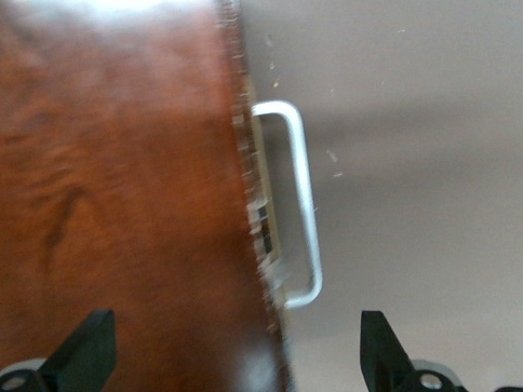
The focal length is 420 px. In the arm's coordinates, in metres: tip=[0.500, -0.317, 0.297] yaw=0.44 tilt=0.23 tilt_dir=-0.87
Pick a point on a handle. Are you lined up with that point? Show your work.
Handle: pixel (279, 108)
Where the gripper would land: (238, 217)
Gap right in the image ≈ 0.031 m
Gap up in the image ≈ 0.055 m
Image right, in the arm's axes = (cos(yaw), sin(yaw)) = (cos(0.44), sin(0.44)) = (0.905, 0.426)
Image up, in the arm's axes = (-sin(yaw), cos(yaw)) = (-0.426, 0.905)
Move = gap right × image right + gap up × image up = 0.031 × (0.905, 0.426) + 0.055 × (-0.426, 0.905) = (0.005, 0.063) m
Target = tip + move = (0.500, -0.317) + (0.005, 0.063) = (0.505, -0.254) m
Distance to move = √(0.005² + 0.063²) = 0.063 m
Lined up (within 0.02 m)? 0.063 ≥ 0.02, so no
